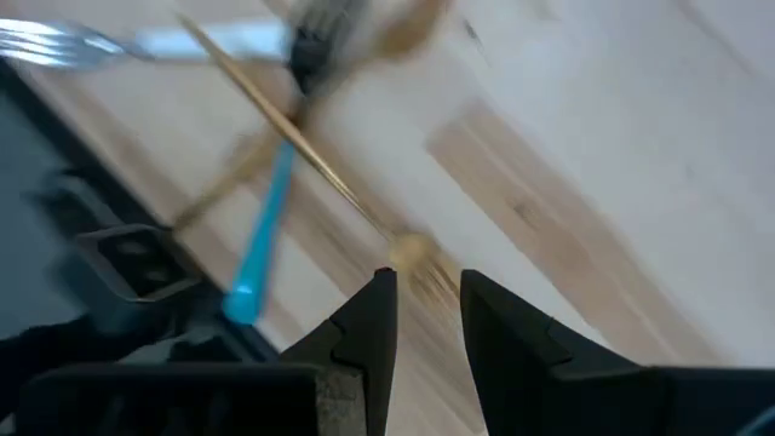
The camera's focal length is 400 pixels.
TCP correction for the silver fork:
left by 19.3 centimeters / up by 7.1 centimeters
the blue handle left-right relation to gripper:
left
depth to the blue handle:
21.3 centimeters
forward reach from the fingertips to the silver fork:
14.5 centimeters
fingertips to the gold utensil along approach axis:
9.2 centimeters
